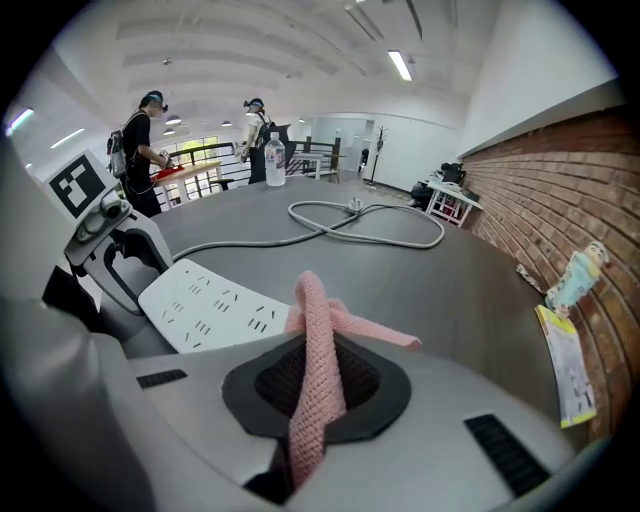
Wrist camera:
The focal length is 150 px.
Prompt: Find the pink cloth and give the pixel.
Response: (318, 331)

